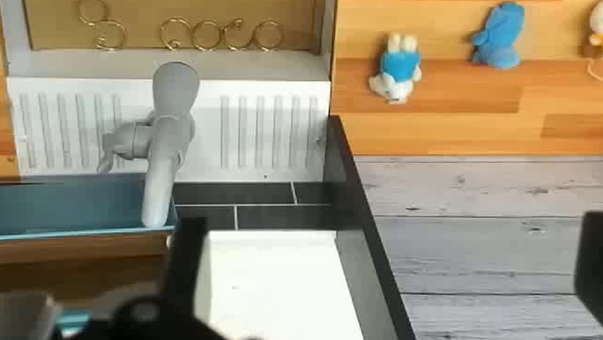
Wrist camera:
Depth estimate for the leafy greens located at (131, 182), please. No leafy greens in view, so I can't say.
